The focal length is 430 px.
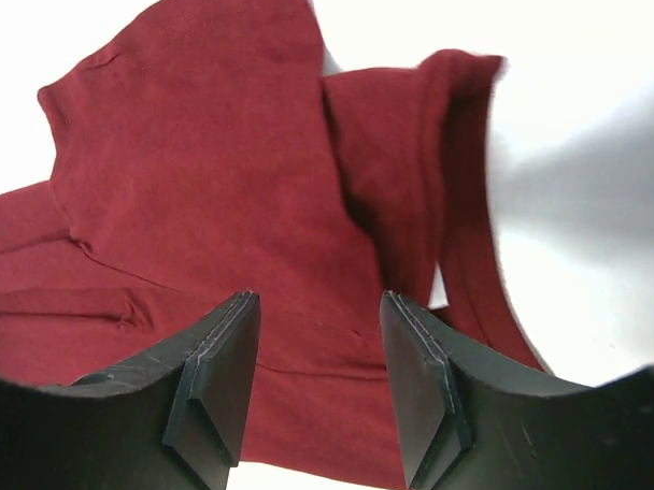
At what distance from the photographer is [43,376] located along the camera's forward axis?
384 millimetres

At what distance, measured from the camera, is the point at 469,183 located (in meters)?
0.170

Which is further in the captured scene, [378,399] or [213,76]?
[378,399]

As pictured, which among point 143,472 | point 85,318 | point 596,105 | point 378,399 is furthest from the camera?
point 85,318

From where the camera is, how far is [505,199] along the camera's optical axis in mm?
167

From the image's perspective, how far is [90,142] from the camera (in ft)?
0.787

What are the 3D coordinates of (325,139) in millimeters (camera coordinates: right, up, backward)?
(-1, 41, -166)

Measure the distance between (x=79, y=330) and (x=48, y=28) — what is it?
0.218 meters

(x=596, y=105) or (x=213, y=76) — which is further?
(x=213, y=76)

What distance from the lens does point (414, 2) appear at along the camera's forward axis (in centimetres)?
15.2

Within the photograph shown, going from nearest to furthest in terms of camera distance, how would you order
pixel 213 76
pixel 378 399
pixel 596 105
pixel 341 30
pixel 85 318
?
pixel 596 105 < pixel 341 30 < pixel 213 76 < pixel 378 399 < pixel 85 318

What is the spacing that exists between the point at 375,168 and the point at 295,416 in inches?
6.94

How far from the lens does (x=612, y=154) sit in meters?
0.147

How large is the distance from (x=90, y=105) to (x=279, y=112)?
0.129m

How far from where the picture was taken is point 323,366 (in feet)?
0.787

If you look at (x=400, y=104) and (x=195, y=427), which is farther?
(x=400, y=104)

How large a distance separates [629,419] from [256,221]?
171 millimetres

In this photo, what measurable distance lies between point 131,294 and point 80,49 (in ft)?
0.496

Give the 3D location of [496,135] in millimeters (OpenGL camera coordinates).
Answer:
(64, 41, -159)

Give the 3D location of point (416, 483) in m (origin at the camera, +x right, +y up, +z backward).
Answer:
(0.021, -0.057, -0.101)

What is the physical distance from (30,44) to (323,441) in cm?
29.1

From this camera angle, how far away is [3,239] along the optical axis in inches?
12.44

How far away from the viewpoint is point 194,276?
0.738ft
